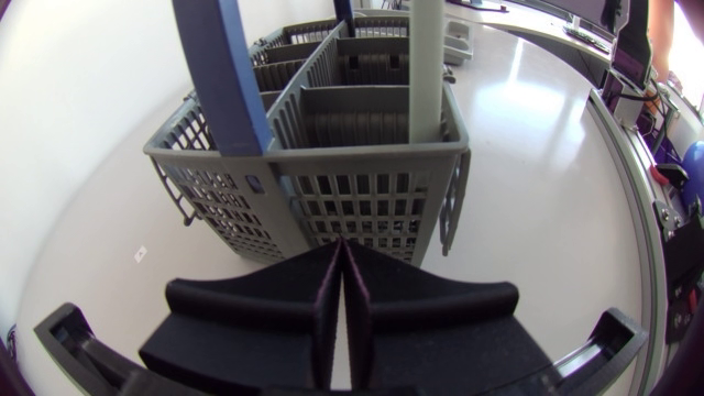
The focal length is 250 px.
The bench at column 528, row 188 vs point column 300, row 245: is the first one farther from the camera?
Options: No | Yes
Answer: Yes
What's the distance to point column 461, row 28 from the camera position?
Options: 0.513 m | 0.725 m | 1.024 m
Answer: 0.513 m
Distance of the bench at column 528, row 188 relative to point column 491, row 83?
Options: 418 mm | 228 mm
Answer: 228 mm
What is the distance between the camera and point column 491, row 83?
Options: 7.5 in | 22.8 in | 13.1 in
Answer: 13.1 in
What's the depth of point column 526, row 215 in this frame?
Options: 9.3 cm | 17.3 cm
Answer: 17.3 cm
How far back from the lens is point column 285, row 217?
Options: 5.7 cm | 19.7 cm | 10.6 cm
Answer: 10.6 cm
